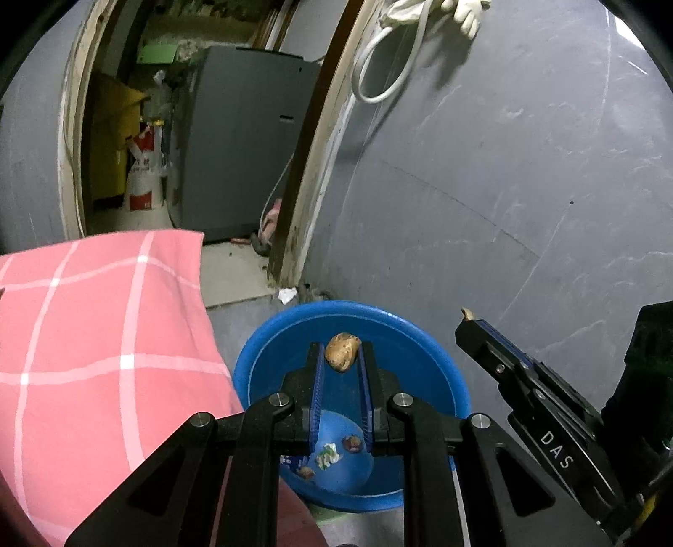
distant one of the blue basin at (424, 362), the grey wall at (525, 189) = grey wall
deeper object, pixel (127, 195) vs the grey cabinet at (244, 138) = pixel (127, 195)
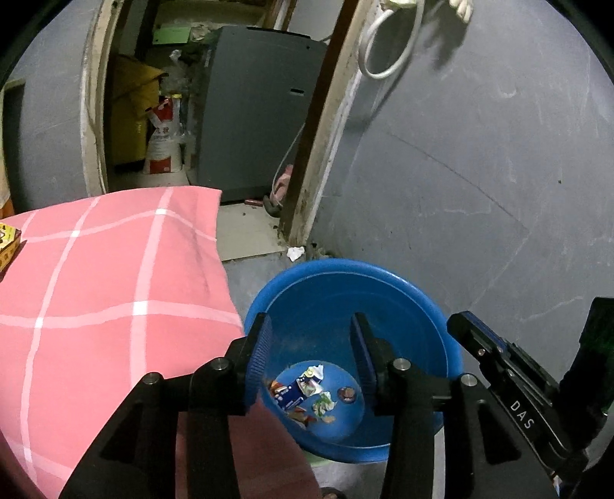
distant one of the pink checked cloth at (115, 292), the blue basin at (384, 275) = blue basin
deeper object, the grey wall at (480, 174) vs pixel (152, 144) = pixel (152, 144)
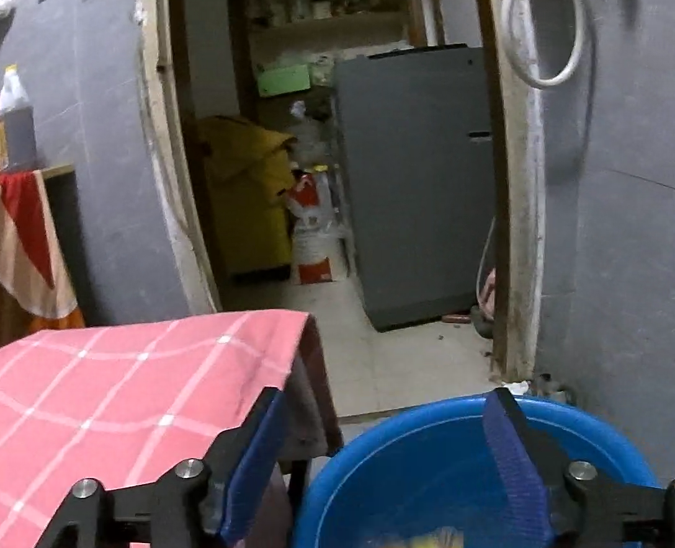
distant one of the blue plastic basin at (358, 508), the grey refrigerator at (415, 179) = grey refrigerator
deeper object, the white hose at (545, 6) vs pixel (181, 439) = white hose at (545, 6)
